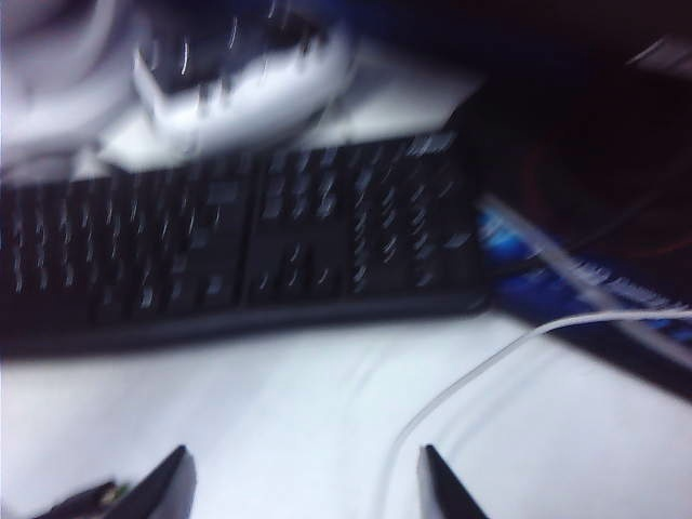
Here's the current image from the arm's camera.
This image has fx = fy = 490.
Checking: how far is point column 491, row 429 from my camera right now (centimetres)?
26.9 cm.
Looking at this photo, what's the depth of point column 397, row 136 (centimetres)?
35.4 cm.
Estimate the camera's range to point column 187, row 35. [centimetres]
43.0 cm.
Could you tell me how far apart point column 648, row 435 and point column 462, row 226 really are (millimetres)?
149 mm.
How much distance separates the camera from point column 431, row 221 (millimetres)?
307 mm.
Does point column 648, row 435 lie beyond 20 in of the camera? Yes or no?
No.
